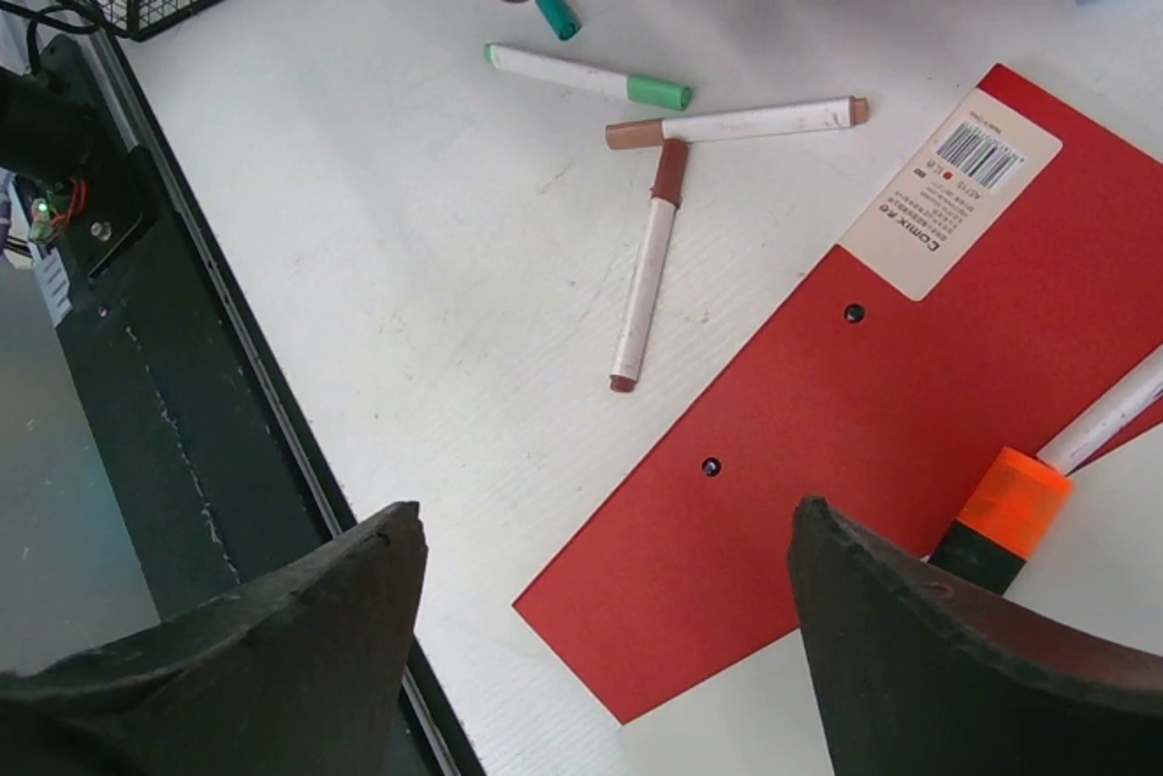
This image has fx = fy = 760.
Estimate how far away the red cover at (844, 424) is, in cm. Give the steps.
Actual span: about 30.4 cm
Edges: (577, 672), (1140, 151)
Apparent span = sqrt((1140 - 577)^2 + (672 - 151)^2) = 767 px
Depth = focal length * actual span / apparent span = 760 * 30.4 / 767 = 30.1 cm
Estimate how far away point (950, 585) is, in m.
0.099
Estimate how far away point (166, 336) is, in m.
0.486
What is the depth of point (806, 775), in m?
0.298
